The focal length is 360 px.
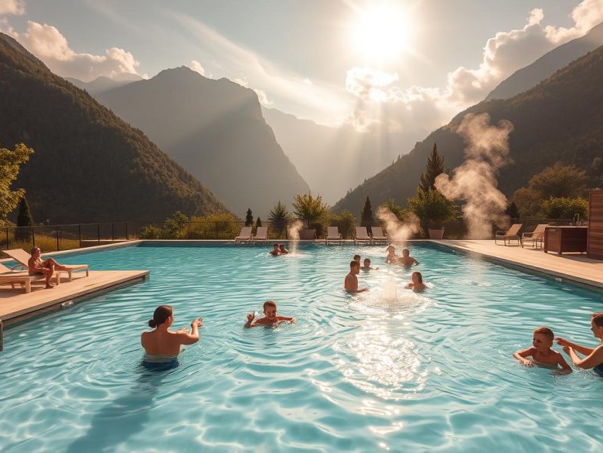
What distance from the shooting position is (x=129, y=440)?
11.8 ft

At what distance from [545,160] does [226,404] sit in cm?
7208

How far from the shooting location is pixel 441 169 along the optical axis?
27.9 metres

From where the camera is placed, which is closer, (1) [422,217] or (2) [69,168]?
(1) [422,217]

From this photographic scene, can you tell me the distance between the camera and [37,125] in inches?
2628

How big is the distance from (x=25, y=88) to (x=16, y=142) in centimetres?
1060

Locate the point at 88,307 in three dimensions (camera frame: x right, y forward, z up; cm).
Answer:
(-446, 792, -171)

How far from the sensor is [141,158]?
72249 millimetres

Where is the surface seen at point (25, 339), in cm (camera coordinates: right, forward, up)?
(-442, 613, -183)

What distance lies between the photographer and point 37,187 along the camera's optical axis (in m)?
65.1

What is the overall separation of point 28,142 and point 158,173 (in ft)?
68.1

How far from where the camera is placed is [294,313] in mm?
7469

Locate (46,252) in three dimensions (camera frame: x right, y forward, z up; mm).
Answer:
(-11047, 16509, -1117)

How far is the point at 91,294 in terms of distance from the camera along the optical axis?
8518mm

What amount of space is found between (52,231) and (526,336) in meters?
20.0

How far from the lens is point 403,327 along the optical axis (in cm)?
641

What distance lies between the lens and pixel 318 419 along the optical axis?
3824 millimetres

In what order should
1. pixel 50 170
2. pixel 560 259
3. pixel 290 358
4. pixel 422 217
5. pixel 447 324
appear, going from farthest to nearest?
pixel 50 170 > pixel 422 217 > pixel 560 259 > pixel 447 324 > pixel 290 358

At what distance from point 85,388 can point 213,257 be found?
36.8ft

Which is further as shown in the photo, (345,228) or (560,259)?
(345,228)

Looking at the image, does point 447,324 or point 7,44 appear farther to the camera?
point 7,44

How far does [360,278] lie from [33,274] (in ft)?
26.2

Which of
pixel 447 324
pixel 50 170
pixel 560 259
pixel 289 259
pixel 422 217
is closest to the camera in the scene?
pixel 447 324
